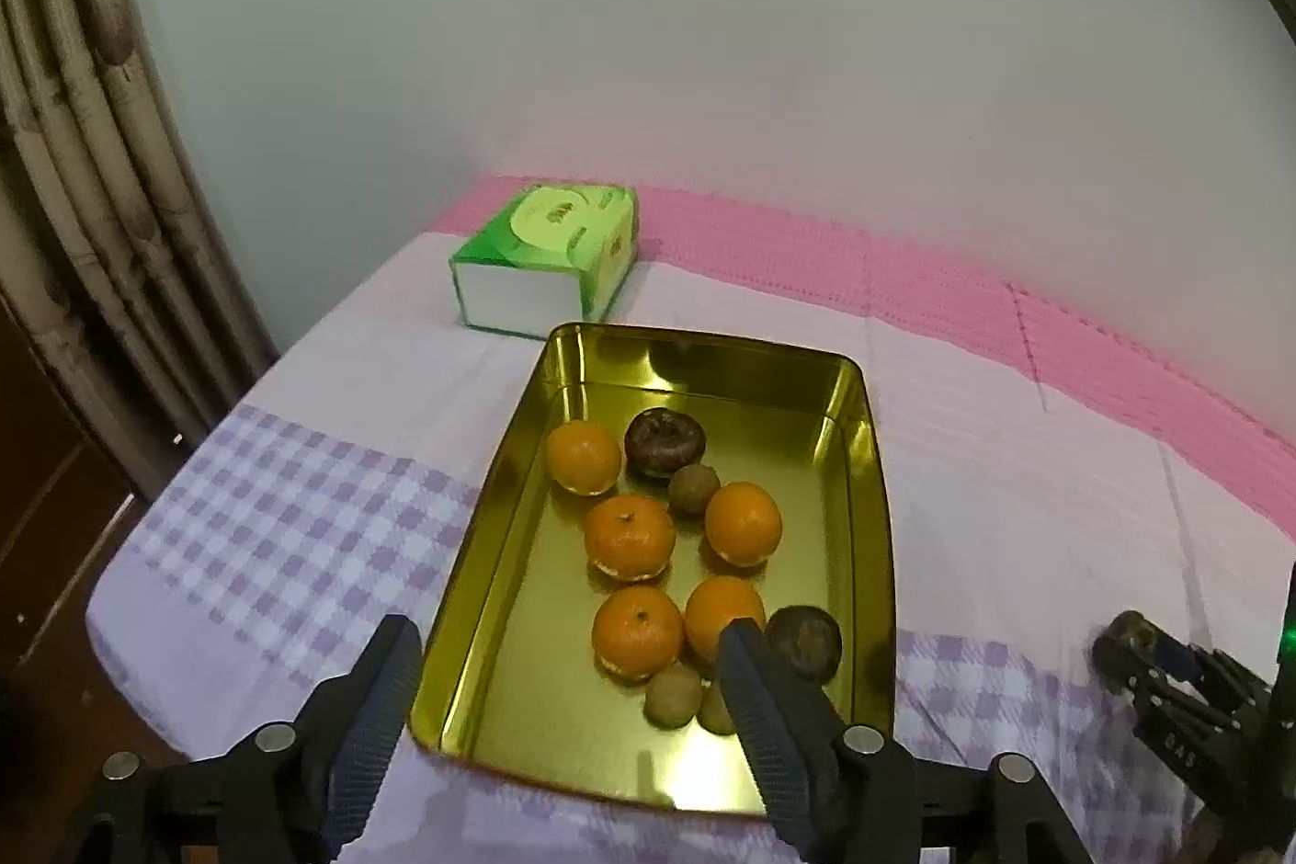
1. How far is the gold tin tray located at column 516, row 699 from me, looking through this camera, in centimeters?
23.6
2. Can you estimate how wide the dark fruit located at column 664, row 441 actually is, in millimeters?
42
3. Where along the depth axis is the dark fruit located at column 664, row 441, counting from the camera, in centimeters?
28.9
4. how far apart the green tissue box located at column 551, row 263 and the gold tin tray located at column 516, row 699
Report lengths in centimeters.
25.2
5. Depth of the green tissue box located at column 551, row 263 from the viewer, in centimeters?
33.6
